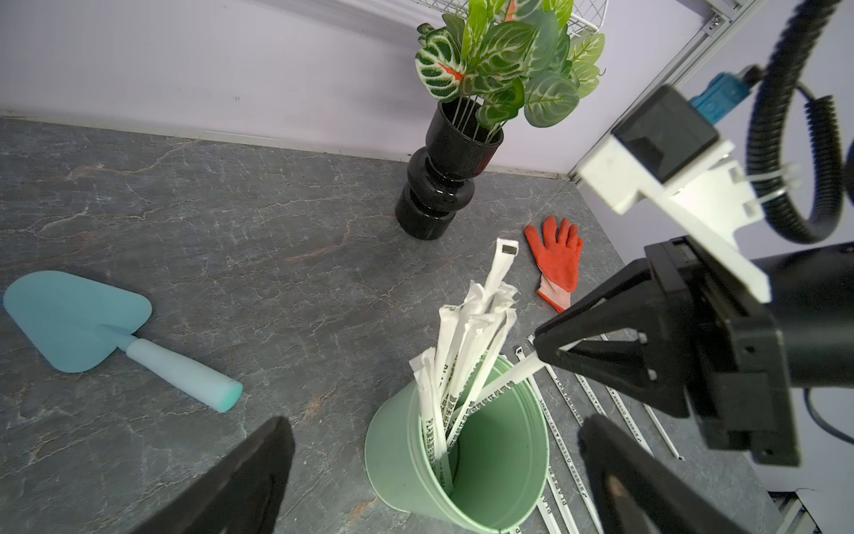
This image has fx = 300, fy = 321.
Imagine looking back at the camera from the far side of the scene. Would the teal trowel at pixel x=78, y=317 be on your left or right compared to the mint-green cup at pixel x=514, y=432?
right

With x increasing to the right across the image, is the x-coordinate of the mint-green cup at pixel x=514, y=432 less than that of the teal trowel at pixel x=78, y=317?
no

